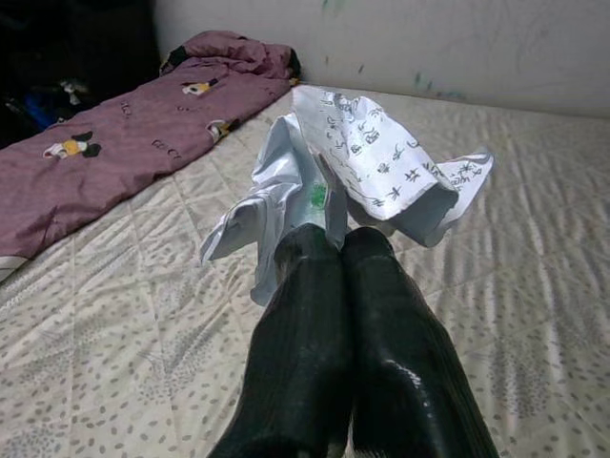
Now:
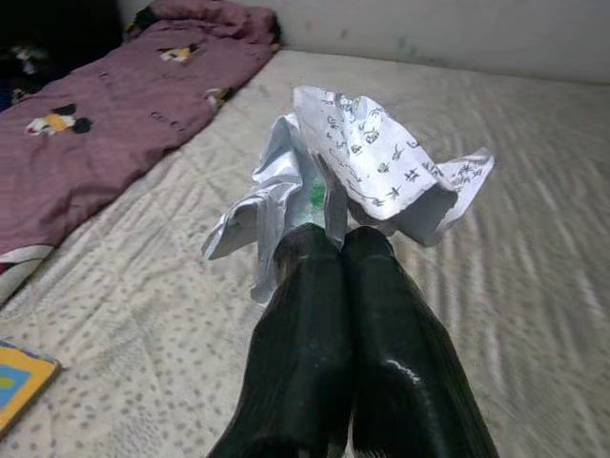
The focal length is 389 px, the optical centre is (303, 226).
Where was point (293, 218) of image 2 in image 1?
moved
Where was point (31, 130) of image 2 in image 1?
[48, 153]
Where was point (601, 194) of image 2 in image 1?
[603, 239]
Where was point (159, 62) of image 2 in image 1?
[179, 95]
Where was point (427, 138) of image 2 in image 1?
hidden
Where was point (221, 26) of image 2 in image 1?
[243, 62]
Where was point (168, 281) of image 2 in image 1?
[116, 298]
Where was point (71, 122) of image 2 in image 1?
[84, 147]
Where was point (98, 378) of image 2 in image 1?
[20, 386]
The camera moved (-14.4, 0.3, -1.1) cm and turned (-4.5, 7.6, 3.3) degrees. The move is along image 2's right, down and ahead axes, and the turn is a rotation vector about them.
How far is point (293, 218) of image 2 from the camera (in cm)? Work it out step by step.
Same point in image 1: it moved, so can't triangulate
Depth by eye ≈ 11.7 cm
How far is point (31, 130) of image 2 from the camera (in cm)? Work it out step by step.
Same point in image 1: (48, 153)
Lens distortion: small
Without the rotation = (48, 153) rotated by (4.5, -7.6, -3.3) degrees = (-44, 130)
Shift in x = -44 - 31 = -75 px
Pixels from centre = -44 - 303 = -347 px
Depth = (focal length * move right - pixels from centre * move ahead) / shift = (389 * (-14.4) - (-347) * (-1.1)) / (-75) = (-5601.6 - 381.7) / (-75) = -5983.3 / (-75) = 79.8 cm
